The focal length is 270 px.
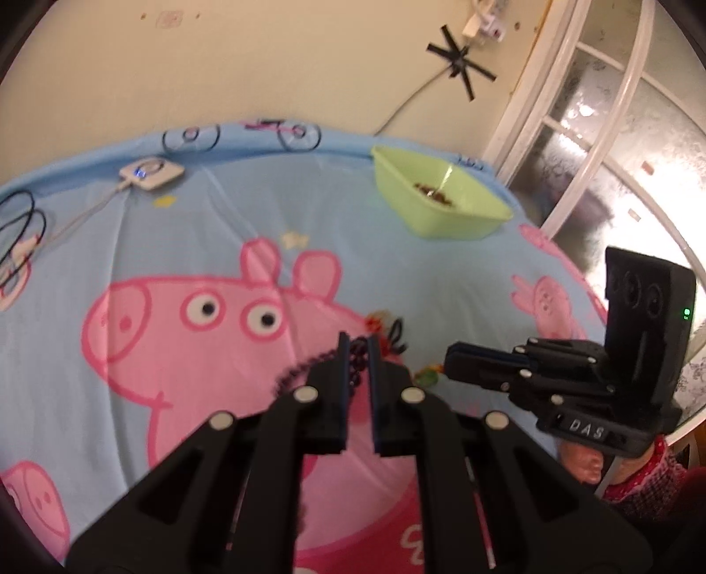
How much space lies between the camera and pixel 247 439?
2.47 inches

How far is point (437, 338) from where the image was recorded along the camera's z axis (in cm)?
21.1

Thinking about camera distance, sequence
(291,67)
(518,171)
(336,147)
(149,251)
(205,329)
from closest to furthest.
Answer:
(205,329), (149,251), (291,67), (336,147), (518,171)

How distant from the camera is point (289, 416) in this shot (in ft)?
0.22

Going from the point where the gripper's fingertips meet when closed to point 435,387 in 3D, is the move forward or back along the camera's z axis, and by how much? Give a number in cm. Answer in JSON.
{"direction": "forward", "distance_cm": 4.8}

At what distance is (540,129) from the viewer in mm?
525

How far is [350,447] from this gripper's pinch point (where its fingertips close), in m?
0.06

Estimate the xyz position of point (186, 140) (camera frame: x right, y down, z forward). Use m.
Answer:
(-0.218, -0.182, 0.267)

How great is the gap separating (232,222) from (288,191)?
8.8cm

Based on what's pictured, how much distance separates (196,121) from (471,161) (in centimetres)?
58.8

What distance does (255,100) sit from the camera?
309 mm

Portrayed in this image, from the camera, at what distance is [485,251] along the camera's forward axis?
339 millimetres

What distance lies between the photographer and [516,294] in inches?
11.49

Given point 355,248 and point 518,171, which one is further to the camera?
point 518,171

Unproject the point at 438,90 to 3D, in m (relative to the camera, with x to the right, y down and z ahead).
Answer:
(0.167, -0.384, 0.430)

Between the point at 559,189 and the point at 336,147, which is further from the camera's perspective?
the point at 559,189

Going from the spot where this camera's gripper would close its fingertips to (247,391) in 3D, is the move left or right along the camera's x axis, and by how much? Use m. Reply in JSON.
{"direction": "left", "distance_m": 0.063}

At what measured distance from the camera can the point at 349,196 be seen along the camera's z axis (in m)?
0.33

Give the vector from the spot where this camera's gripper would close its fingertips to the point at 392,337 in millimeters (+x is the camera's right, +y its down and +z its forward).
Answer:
(28, 7, 68)

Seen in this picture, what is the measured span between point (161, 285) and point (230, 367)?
88 mm

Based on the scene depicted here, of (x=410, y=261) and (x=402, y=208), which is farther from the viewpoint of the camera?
(x=402, y=208)

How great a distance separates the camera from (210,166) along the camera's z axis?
11.54 inches

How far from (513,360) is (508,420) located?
86 millimetres

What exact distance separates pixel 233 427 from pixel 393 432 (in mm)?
45

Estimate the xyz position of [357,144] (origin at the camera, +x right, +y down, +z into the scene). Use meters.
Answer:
(0.003, -0.226, 0.409)

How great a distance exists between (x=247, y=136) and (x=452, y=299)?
32.6 cm

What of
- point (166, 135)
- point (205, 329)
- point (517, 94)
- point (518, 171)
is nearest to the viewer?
point (205, 329)
